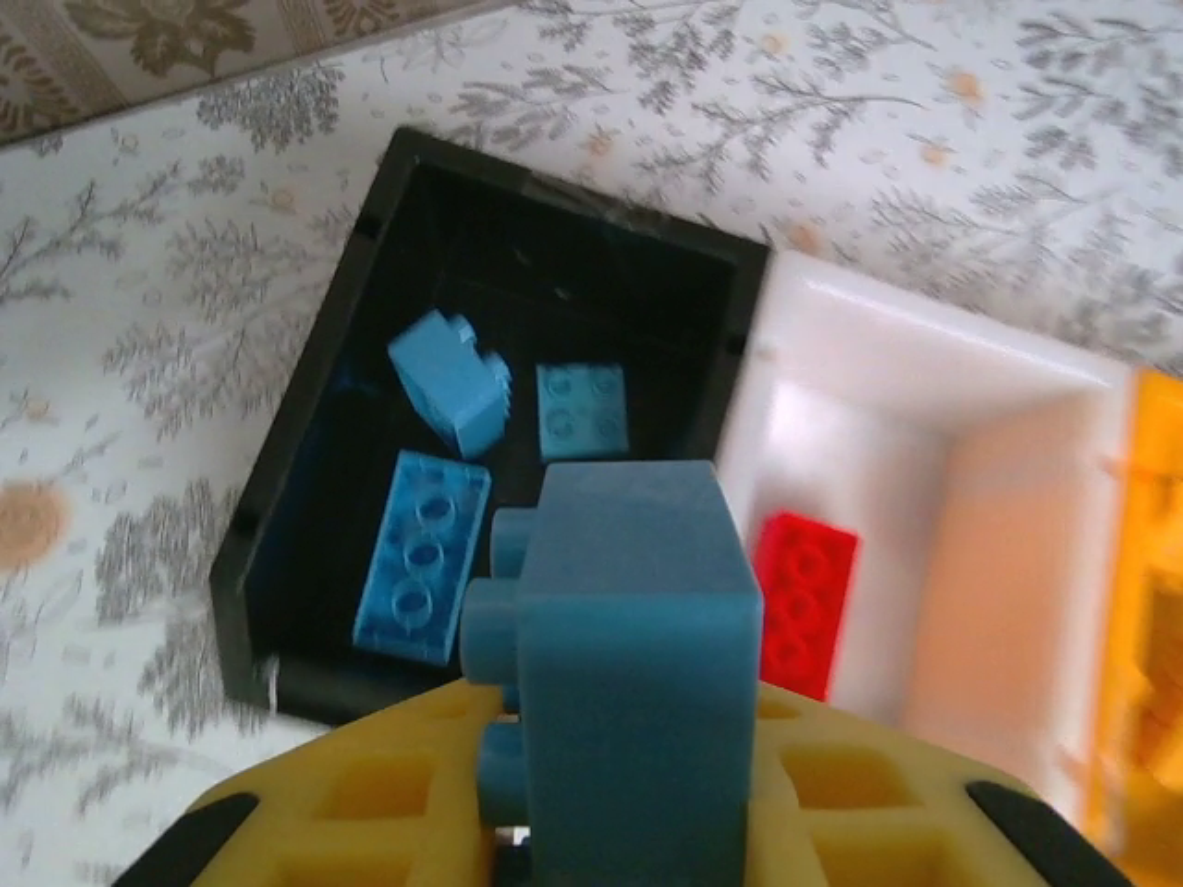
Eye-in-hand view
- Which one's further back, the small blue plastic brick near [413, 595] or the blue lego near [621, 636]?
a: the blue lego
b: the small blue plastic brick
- b
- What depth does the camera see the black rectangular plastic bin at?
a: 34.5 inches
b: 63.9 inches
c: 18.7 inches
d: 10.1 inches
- d
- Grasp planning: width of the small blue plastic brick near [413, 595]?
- 1.2 inches
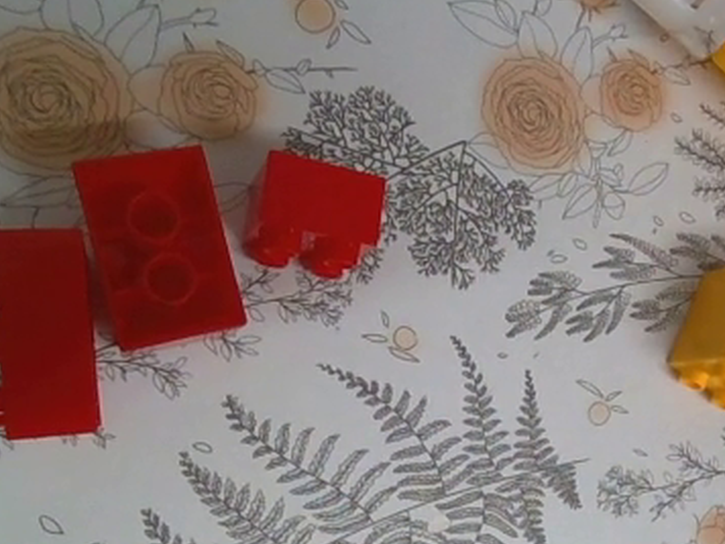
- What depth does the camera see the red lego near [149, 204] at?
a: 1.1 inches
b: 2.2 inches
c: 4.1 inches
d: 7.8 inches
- d
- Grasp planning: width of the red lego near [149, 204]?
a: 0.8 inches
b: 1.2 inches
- b
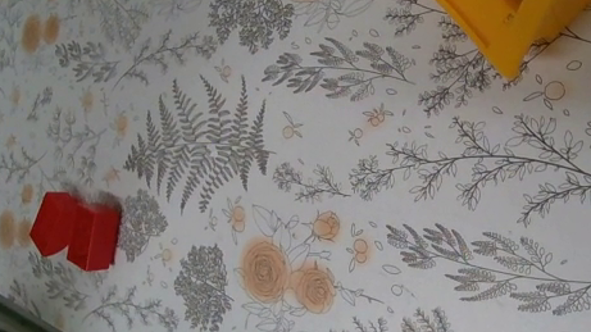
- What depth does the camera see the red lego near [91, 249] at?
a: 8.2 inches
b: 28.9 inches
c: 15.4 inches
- c
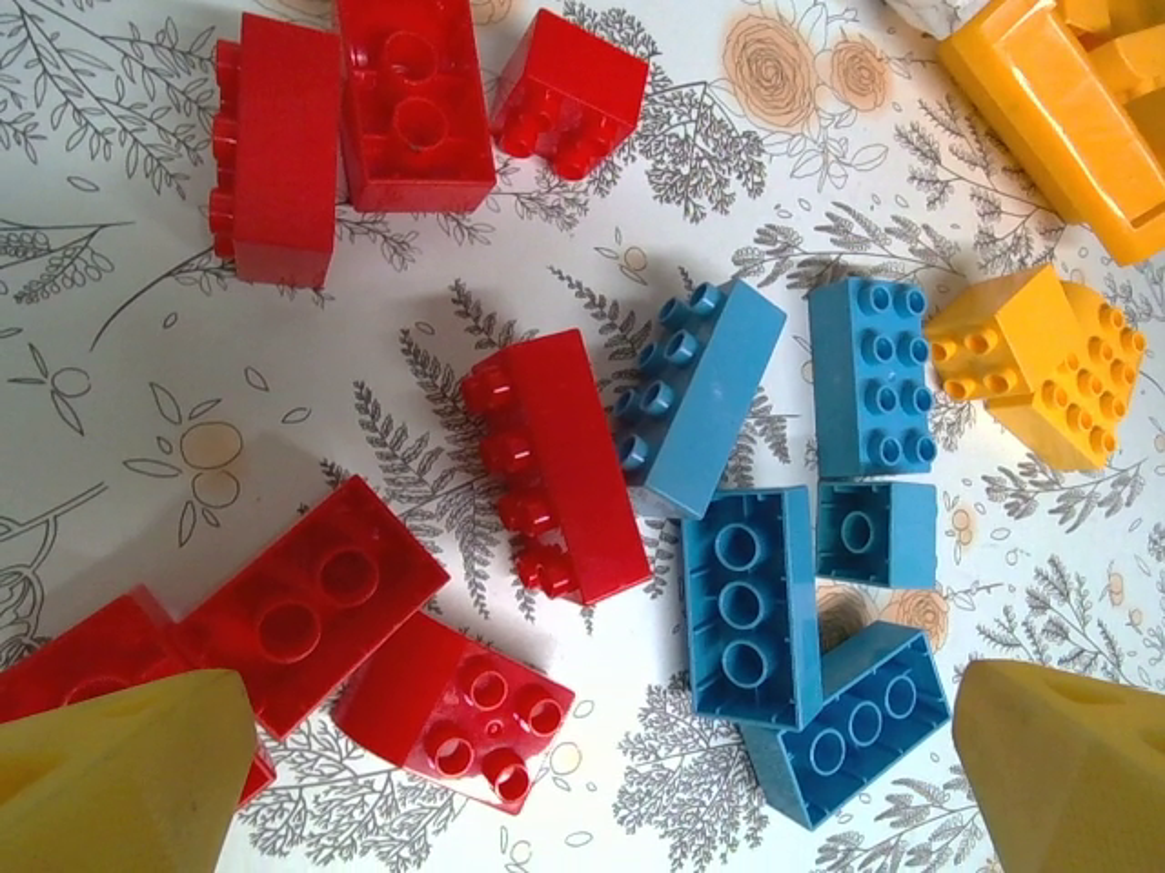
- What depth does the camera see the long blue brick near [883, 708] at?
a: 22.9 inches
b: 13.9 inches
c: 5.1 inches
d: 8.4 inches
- d
